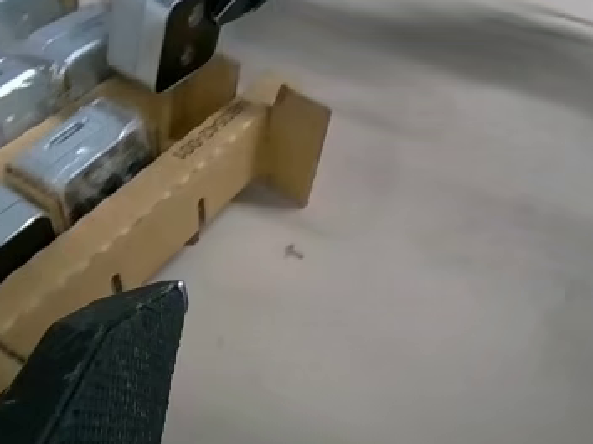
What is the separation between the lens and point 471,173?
311 millimetres

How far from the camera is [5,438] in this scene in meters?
0.063

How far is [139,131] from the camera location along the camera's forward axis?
0.786 ft

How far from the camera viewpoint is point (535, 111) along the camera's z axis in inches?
13.84

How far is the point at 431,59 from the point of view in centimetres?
37.1

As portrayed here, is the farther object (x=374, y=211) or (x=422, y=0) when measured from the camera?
(x=422, y=0)

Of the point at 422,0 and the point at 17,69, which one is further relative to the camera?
the point at 422,0

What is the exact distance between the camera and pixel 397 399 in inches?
8.91

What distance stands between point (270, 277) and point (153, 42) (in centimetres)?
9.5

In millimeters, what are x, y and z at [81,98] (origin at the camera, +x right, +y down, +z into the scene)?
(-81, -47, 261)

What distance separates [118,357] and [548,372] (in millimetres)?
204

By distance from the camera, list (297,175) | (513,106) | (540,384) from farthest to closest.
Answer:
(513,106) → (297,175) → (540,384)

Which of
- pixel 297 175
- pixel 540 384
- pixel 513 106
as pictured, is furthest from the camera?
pixel 513 106

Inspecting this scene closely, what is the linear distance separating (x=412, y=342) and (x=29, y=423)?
194 millimetres

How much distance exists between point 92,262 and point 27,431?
15.2 centimetres

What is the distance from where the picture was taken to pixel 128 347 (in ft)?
0.267

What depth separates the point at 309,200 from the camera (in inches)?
11.22

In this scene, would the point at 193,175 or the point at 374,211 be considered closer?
the point at 193,175

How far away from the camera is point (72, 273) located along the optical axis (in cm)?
20.5

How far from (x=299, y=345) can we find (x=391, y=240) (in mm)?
66

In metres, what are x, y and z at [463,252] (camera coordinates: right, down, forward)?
(0.071, 0.013, 0.278)

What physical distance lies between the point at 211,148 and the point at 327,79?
115 mm

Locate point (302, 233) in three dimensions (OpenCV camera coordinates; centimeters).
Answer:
(0.3, 0.5, 27.4)
